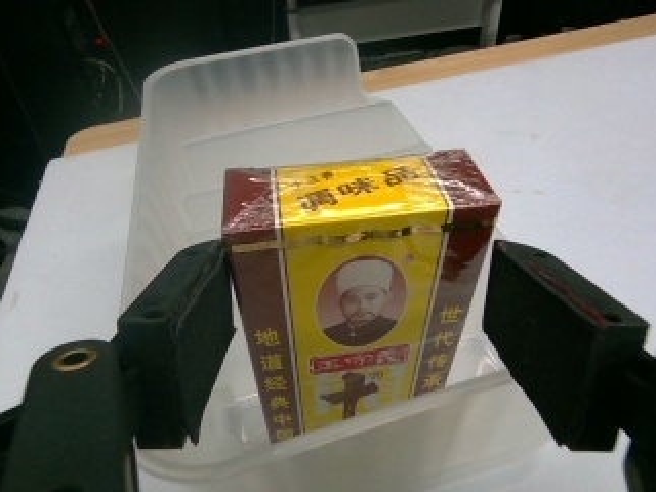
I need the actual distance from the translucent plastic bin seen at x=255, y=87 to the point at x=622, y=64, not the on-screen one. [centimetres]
35.5 centimetres

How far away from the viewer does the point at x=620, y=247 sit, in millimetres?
253 millimetres

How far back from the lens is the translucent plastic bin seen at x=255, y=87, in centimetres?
27.0 centimetres

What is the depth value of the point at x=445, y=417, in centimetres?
12.6 centimetres

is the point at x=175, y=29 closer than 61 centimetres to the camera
No

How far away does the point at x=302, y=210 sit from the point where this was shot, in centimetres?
8.8 centimetres

